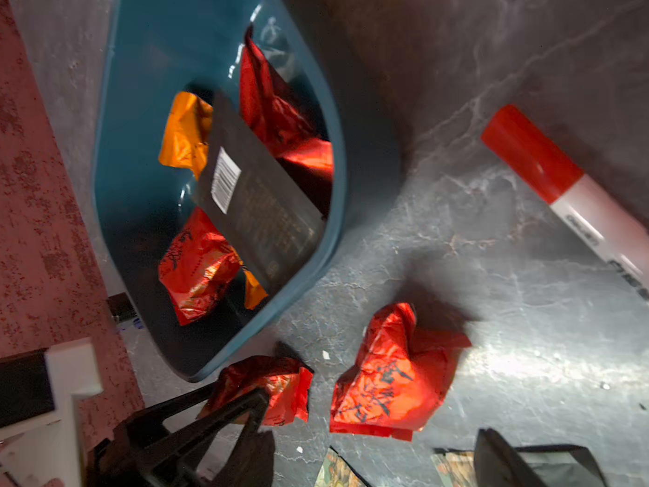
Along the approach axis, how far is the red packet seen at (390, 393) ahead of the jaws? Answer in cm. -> 5.2 centimetres
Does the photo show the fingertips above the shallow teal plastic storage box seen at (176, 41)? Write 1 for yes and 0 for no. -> 0
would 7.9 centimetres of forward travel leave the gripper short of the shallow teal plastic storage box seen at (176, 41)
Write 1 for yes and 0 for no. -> 1
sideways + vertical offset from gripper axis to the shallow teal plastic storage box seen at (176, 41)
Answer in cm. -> left by 11.3 centimetres, up by 11.9 centimetres
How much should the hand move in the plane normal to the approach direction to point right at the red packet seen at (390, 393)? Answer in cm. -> right by 0.9 centimetres, down by 3.1 centimetres
